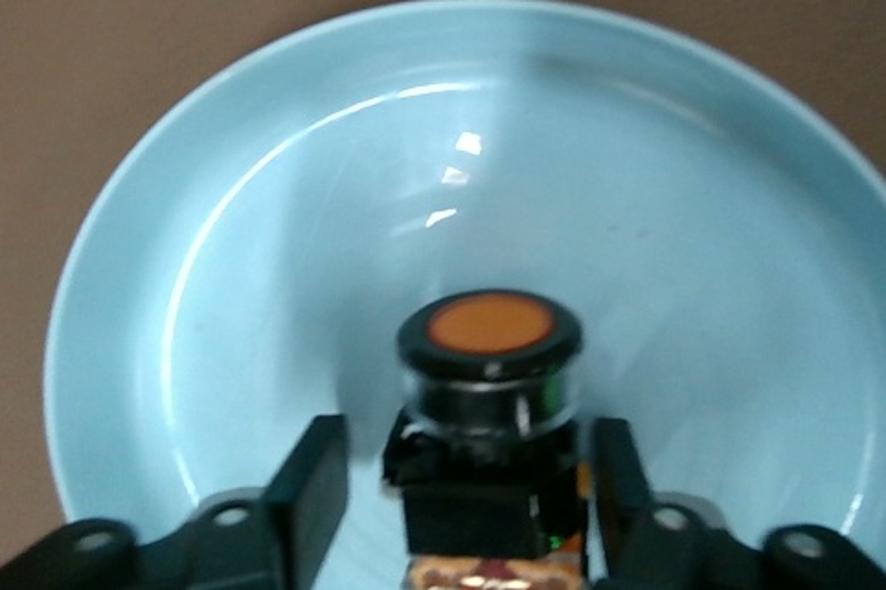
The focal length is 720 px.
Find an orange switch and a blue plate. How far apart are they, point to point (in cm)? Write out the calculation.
Orange switch: at (491, 344), depth ≈ 12.7 cm
Blue plate: at (710, 182), depth ≈ 13.2 cm
Difference in the image plane ≈ 5.0 cm
Depth difference = 13.2 - 12.7 = 0.5 cm
Distance = √(difference in the image plane² + depth difference²) = √(5.0² + 0.5²) = 5.0 cm
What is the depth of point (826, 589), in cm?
9.7
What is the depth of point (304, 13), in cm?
14.2
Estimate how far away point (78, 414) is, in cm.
15.3
